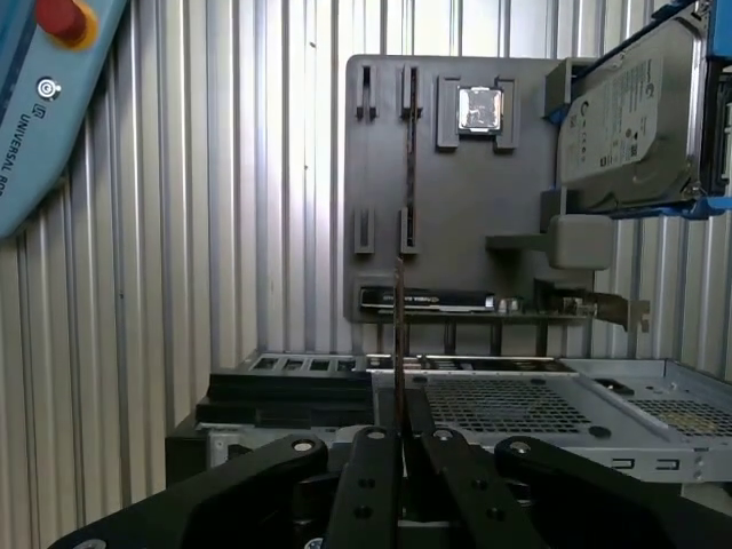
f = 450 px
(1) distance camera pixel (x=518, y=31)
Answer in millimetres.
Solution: 363
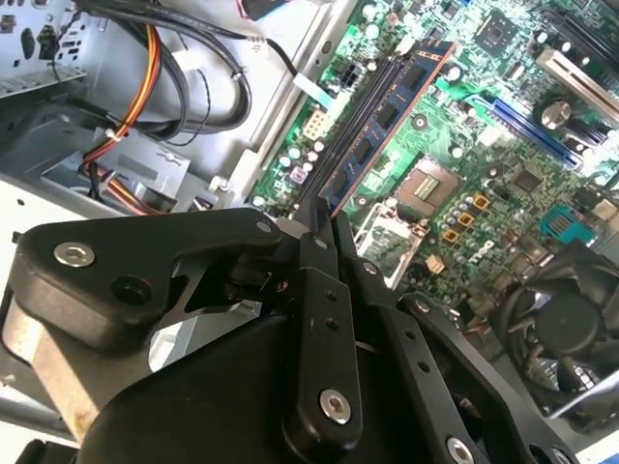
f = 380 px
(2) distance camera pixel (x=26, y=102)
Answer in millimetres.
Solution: 209
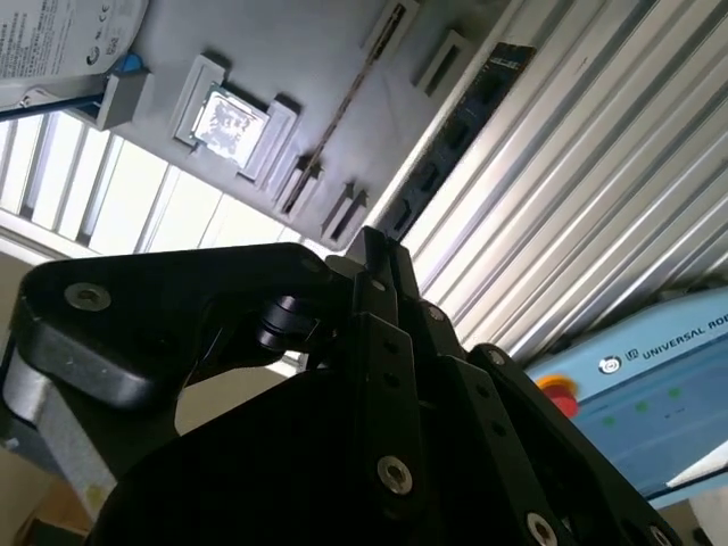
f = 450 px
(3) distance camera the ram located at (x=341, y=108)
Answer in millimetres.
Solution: 277
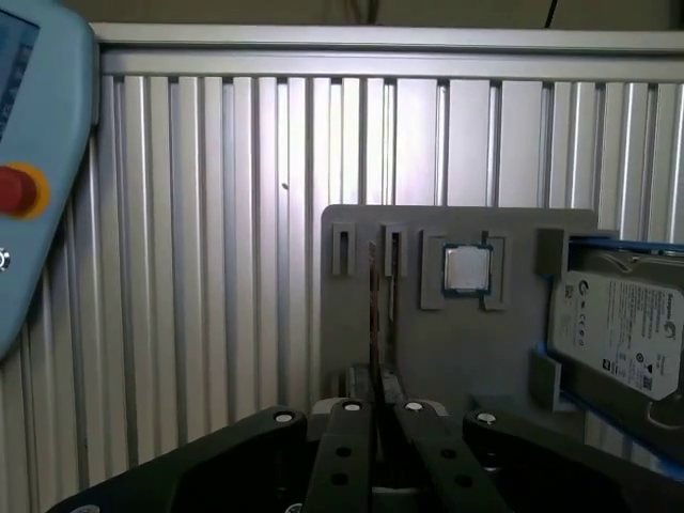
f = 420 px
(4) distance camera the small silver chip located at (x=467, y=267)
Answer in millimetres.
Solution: 303
